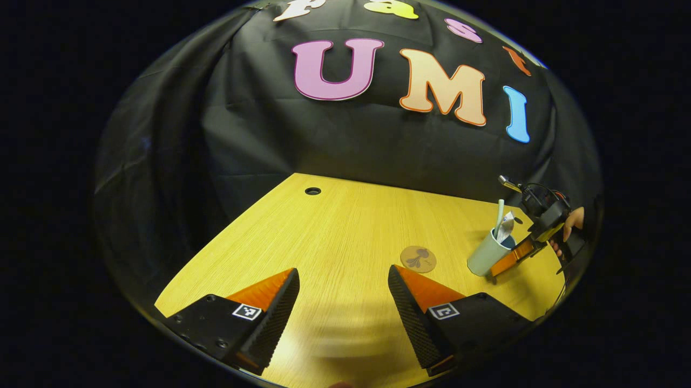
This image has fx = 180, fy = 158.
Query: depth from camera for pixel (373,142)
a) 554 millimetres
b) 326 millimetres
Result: a
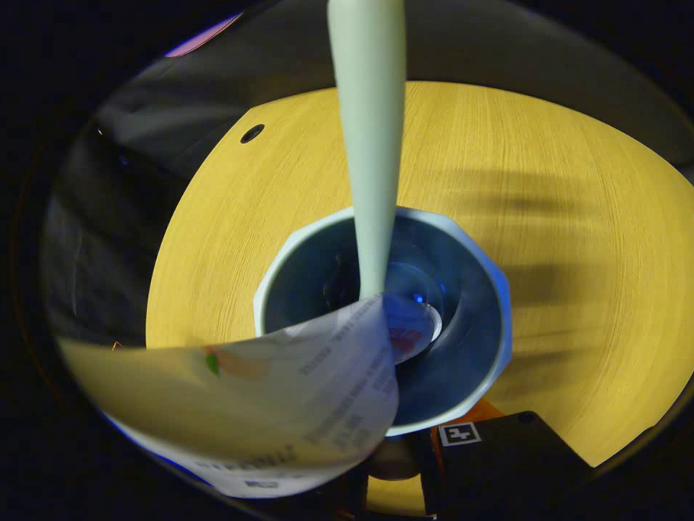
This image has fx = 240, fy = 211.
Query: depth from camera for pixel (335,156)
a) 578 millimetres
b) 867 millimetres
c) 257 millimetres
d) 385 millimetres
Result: c
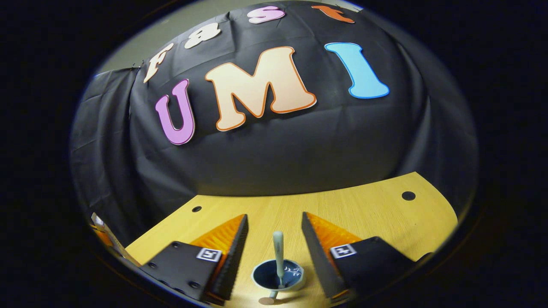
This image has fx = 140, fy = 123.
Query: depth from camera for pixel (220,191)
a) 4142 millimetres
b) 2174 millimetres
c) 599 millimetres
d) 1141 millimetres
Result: c
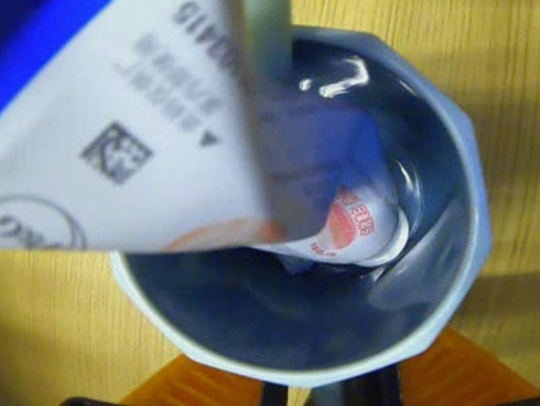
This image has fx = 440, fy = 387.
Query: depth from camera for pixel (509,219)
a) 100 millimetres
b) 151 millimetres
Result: b
